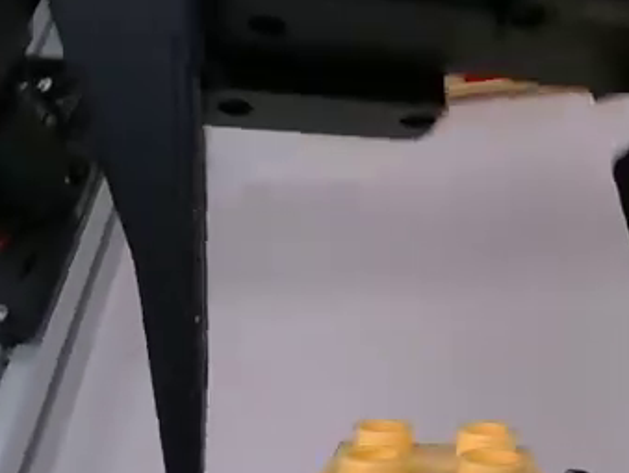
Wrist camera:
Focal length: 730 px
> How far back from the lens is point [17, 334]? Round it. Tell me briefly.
Roughly 0.41 m from the viewpoint.
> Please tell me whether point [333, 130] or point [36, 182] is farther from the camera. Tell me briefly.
point [36, 182]
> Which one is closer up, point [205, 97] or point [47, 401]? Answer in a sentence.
That would be point [205, 97].
